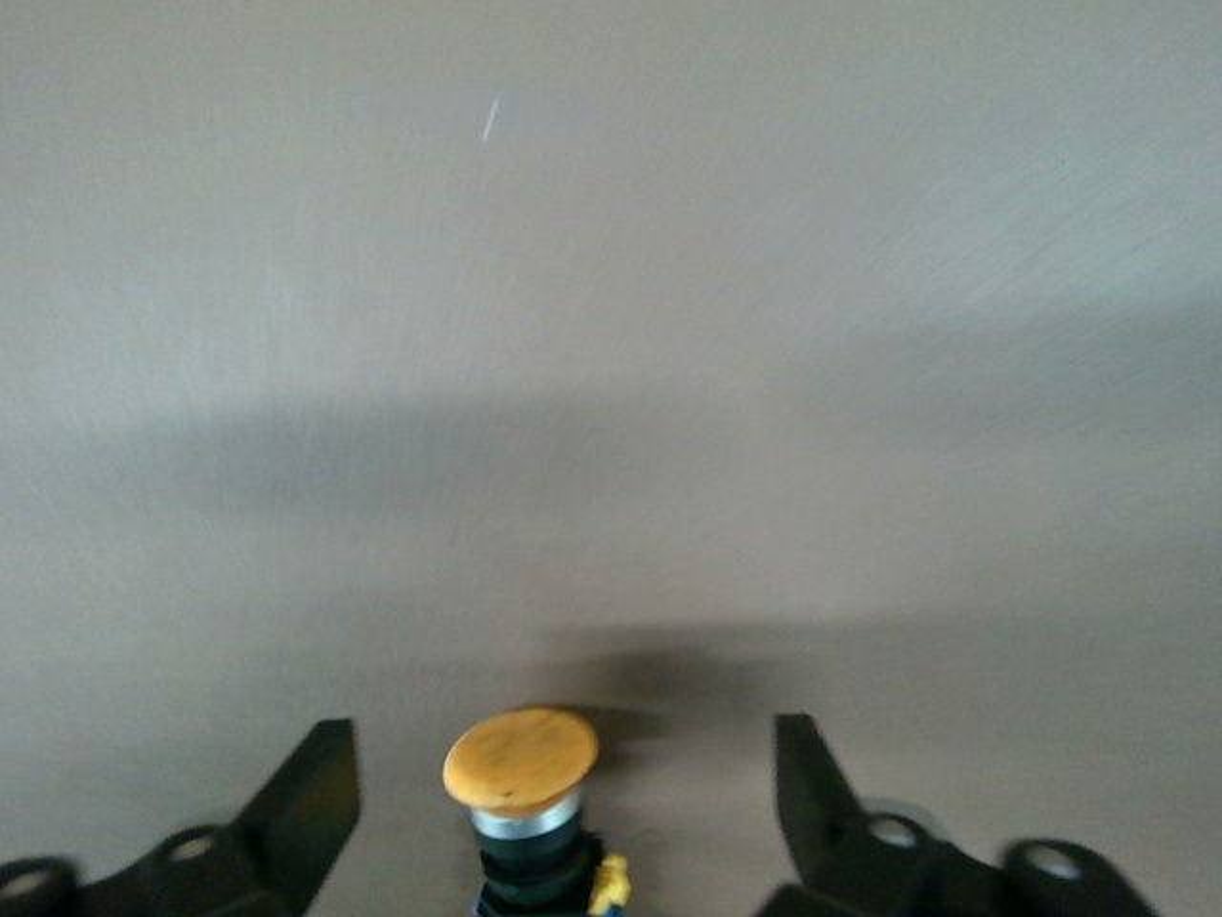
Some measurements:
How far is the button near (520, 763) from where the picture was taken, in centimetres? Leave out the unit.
18.2

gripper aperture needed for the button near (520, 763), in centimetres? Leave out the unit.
3.8

